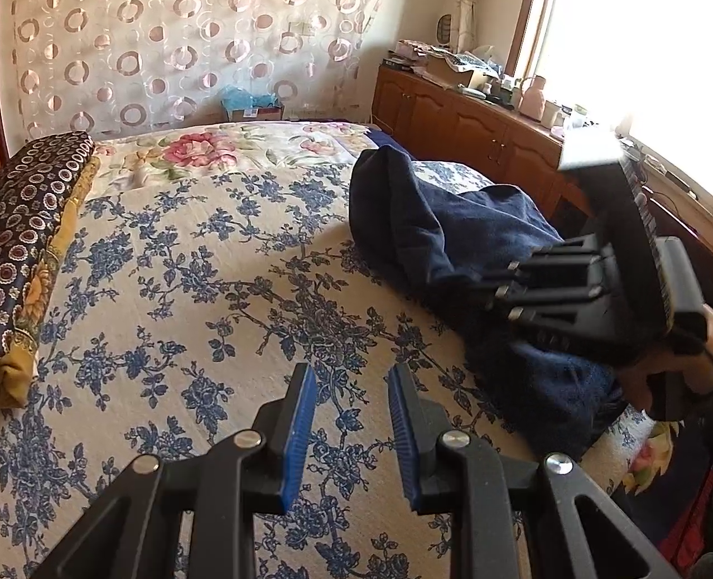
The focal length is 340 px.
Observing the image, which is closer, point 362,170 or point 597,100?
point 362,170

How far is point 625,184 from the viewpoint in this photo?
108 mm

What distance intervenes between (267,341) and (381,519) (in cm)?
13.6

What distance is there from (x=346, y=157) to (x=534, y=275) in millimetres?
1057

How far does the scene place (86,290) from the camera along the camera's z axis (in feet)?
0.71

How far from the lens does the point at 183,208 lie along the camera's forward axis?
1.048 feet

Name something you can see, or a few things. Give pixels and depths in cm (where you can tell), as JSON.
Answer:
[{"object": "circle-patterned curtain", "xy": [189, 22], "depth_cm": 124.4}, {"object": "dark navy fleece garment", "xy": [446, 239]}, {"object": "wooden cabinet", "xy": [480, 134], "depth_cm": 144.3}, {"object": "blue floral cover", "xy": [202, 306], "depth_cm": 23.5}]

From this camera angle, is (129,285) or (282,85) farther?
(282,85)

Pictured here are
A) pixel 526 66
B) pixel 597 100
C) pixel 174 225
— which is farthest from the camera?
pixel 526 66

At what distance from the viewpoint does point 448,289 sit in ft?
0.81

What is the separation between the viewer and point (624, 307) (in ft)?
0.47

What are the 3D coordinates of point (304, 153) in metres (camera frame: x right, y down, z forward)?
(-0.181, -0.474, 1.121)

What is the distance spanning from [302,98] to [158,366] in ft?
6.80

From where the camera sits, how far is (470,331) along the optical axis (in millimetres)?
244

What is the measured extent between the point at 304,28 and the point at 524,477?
217.1 cm

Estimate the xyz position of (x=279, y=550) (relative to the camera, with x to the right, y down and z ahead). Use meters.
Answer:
(-0.038, 0.131, 0.132)

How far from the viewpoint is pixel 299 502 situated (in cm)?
15.4

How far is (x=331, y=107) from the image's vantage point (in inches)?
77.85
